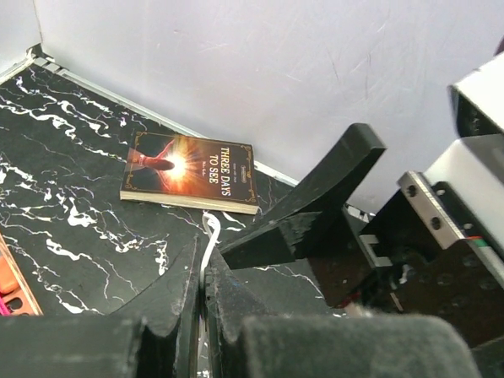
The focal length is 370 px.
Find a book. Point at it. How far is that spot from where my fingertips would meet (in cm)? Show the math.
Where the fingertips would meet: at (201, 249), depth ~ 14.9 cm
Book: at (190, 172), depth ~ 58.4 cm
Forward = object depth - fingertip depth = 58.4 - 14.9 = 43.5 cm
Right of the fingertips ~ -2.4 cm
Down from the fingertips ~ -7.1 cm
Total distance = sqrt(forward**2 + right**2 + down**2) = sqrt(43.5**2 + (-2.4)**2 + (-7.1)**2) = 44.1 cm
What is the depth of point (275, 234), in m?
0.21
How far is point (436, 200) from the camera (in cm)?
16.5
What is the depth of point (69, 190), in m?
0.54
